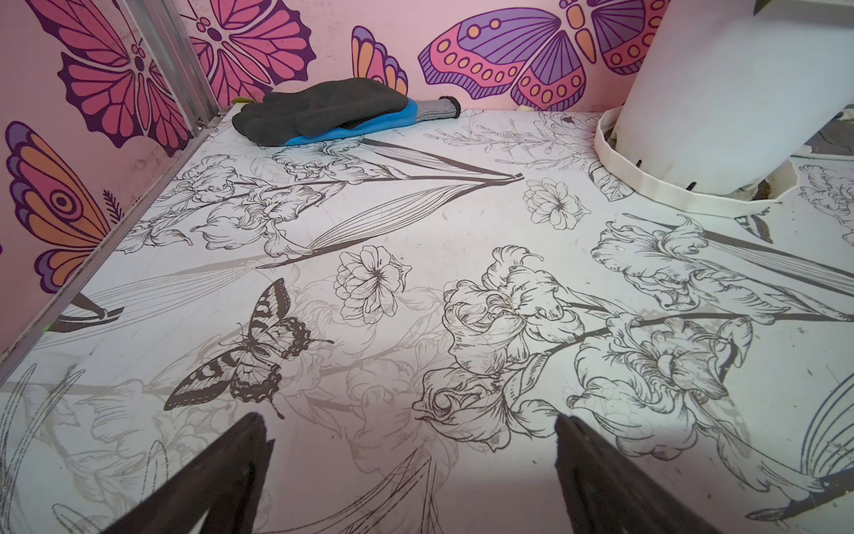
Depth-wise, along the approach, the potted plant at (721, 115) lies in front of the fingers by 7in.
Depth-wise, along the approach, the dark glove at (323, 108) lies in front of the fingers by 12in.
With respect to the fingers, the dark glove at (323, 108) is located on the left.
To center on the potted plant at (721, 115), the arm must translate right.
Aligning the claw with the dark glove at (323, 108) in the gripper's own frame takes 4in to the left and 3in up.
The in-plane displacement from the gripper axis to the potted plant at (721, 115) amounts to 9in to the right and 3in up.
